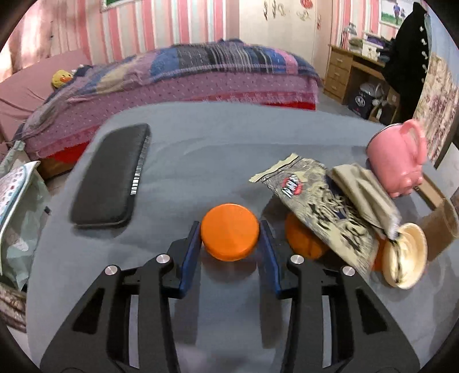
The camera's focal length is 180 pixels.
**Measure the width of the orange lid at (230, 228) from the image. Write numbers in words.**
four centimetres

**Give the depth of the orange lid at (230, 228) relative to the camera. Write numbers in words.**
eleven centimetres

